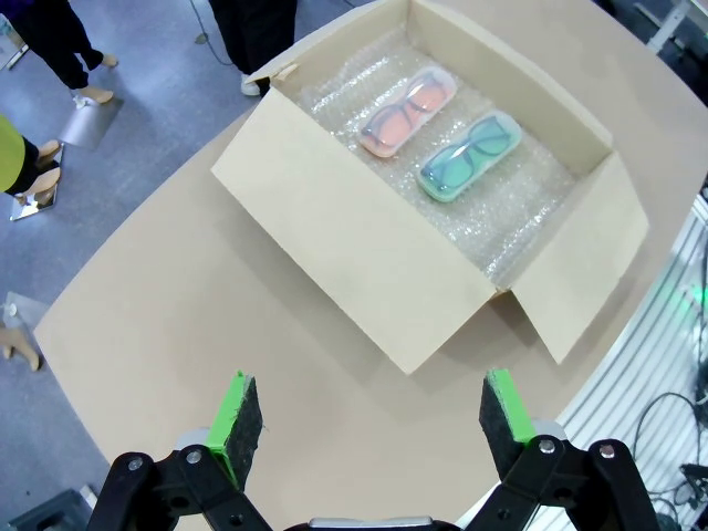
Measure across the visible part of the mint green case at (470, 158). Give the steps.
Physical size ≈ 5.6 cm
Endpoints: (455, 139), (483, 173)
Size in pixels = √((483 − 455)² + (173 − 139)²) = 44 px
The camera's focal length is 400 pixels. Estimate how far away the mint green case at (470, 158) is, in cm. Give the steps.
Depth = focal length × physical size / size in pixels = 400 × 5.6 / 44 = 50.9 cm
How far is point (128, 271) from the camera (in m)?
0.494
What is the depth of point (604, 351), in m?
0.455
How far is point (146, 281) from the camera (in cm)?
49.0
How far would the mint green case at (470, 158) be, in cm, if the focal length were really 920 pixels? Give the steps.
Depth = focal length × physical size / size in pixels = 920 × 5.6 / 44 = 117.1 cm
